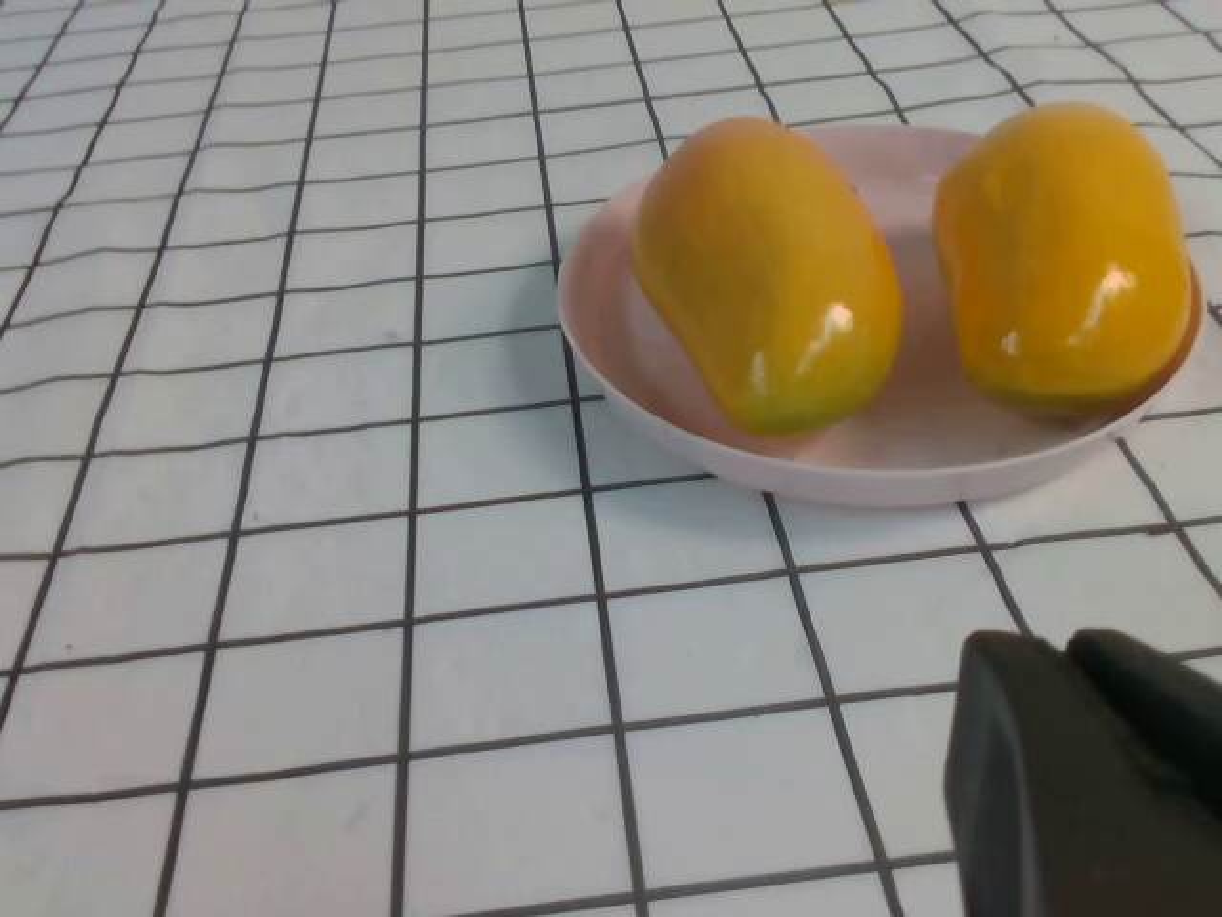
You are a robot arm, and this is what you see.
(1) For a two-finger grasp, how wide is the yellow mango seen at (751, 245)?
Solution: 6.2 cm
